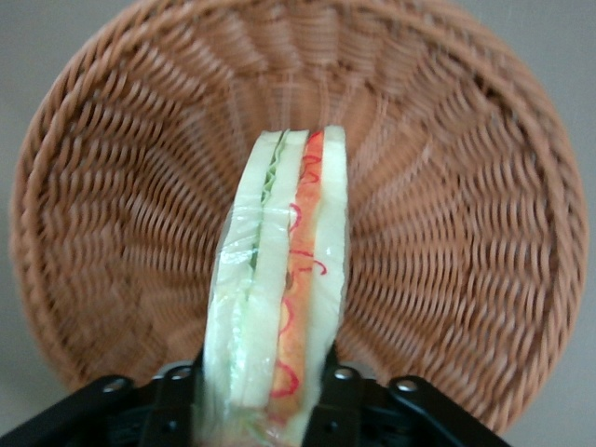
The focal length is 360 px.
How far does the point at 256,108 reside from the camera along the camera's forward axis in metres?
0.21

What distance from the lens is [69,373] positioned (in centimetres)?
20.5

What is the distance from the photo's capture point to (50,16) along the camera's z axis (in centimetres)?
21.9

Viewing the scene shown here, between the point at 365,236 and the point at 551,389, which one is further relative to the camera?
the point at 551,389

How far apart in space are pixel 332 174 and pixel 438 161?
84 millimetres

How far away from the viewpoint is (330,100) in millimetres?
207

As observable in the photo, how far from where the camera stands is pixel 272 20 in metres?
0.17

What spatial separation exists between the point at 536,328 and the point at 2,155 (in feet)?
1.12

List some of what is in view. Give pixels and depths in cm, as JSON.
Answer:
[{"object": "sandwich", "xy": [279, 298], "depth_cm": 13.1}]

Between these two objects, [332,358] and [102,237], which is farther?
[102,237]

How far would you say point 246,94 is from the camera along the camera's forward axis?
208 mm

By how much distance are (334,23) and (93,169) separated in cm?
15.0

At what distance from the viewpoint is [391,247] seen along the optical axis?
0.22 meters

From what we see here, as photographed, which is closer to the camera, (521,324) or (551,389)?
(521,324)

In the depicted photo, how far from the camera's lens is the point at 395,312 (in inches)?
9.16

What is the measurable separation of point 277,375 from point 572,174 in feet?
0.52

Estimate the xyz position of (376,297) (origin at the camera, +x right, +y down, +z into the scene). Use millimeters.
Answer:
(49, 44, 231)

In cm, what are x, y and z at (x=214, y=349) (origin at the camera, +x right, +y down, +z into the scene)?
(-3.0, 4.3, 12.7)
